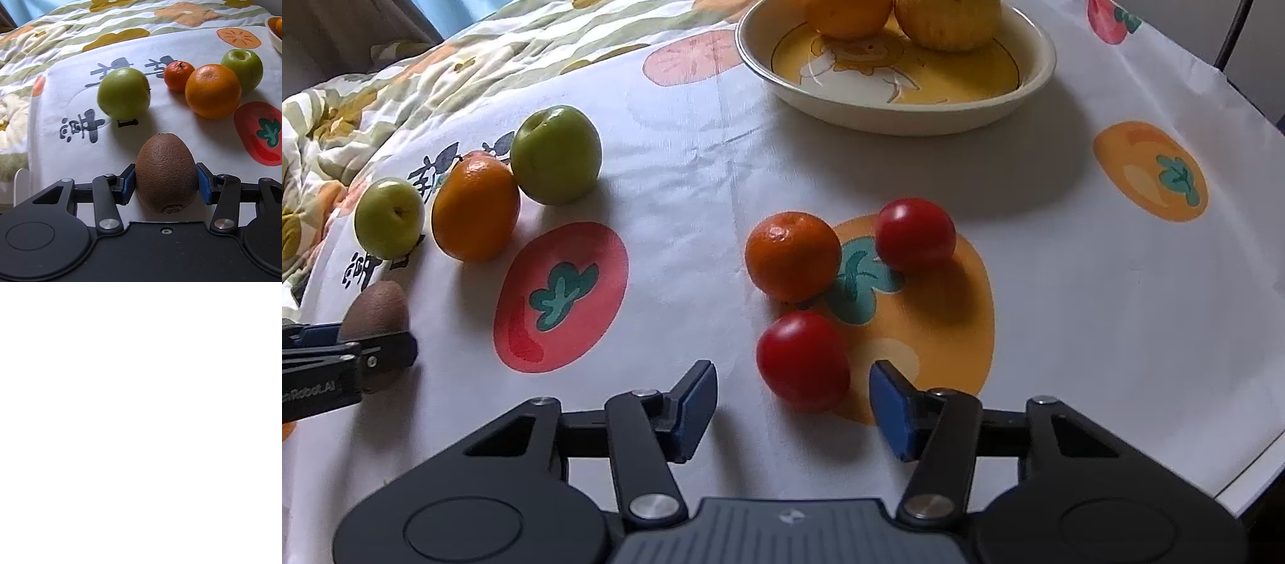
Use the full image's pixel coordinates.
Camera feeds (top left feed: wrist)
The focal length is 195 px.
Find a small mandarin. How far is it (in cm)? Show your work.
Position in the image: (178, 76)
Opposite edges: (169, 90), (183, 61)
Size in the image = √((183 - 169)² + (90 - 61)²) = 32 px
True size ≈ 3.7 cm
Depth = focal length × true size / size in the image = 195 × 3.7 / 32 = 22.5 cm
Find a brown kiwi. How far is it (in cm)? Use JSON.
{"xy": [166, 174], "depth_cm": 12.2}
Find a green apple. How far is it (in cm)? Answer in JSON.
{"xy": [124, 93], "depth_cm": 17.5}
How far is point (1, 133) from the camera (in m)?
0.418
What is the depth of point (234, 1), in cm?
90.1
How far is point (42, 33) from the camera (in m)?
0.724
